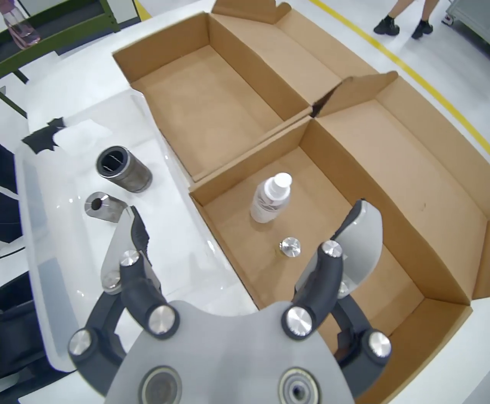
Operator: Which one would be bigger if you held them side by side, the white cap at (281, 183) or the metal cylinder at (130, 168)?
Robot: The metal cylinder
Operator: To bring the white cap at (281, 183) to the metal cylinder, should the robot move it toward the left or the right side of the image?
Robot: Left
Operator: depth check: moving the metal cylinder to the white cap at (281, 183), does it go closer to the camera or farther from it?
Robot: Closer
